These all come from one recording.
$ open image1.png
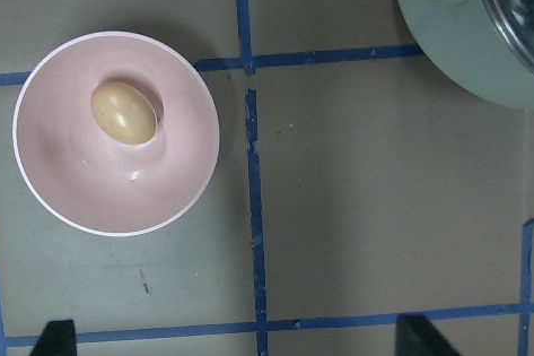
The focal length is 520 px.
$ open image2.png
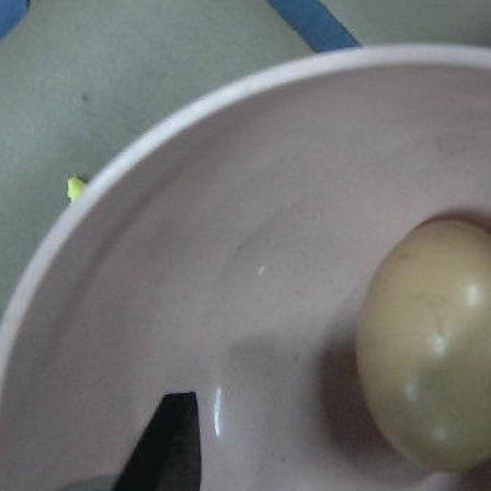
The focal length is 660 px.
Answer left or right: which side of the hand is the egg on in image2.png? Right
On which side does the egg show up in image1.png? Left
